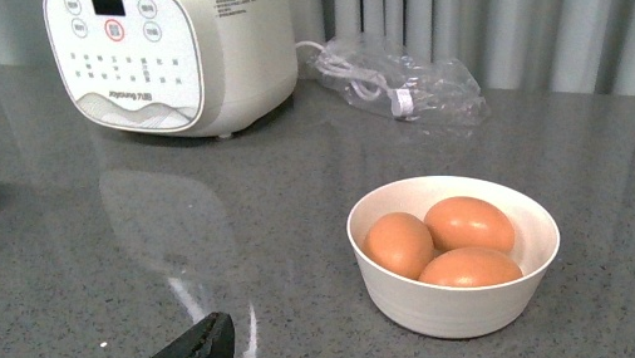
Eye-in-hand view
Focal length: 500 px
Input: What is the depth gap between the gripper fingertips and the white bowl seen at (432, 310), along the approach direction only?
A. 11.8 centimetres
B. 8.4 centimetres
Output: A
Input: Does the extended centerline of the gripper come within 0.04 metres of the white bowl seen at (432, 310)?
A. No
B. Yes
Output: A
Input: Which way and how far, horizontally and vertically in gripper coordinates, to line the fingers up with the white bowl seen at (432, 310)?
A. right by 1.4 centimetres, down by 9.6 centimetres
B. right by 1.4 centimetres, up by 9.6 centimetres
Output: A
